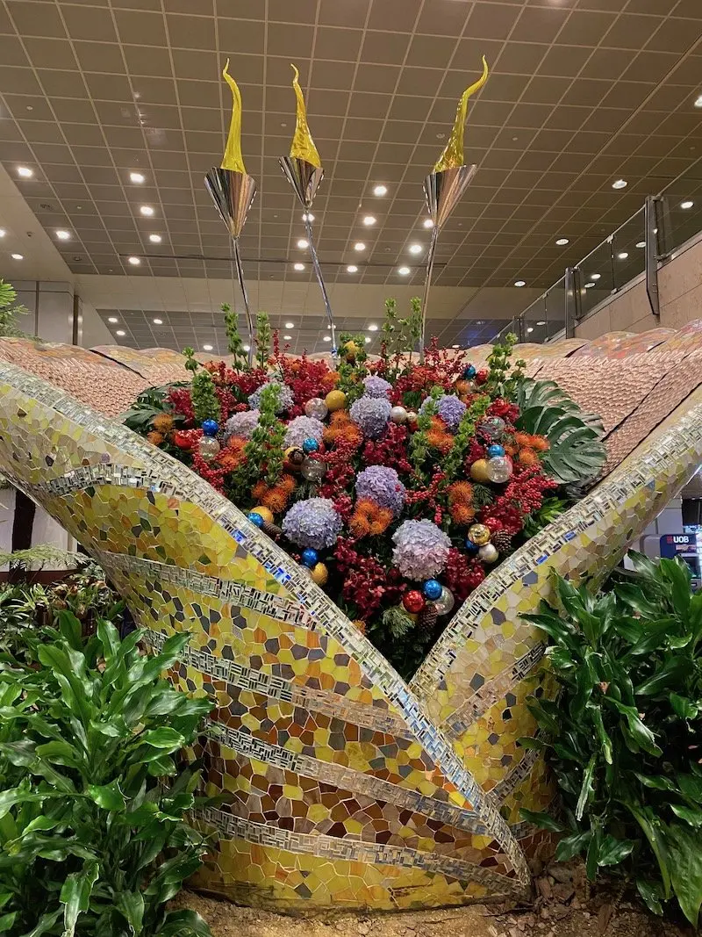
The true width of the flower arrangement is 1.56 m.
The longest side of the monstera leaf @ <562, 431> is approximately 0.45 m.
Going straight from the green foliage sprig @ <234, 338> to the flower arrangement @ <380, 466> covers 0.81 m.
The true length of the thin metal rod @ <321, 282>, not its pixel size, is 0.70 m.
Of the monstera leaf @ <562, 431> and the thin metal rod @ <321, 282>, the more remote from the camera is the thin metal rod.
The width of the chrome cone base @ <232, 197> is 0.20 m.
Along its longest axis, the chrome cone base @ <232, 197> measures 0.31 m.
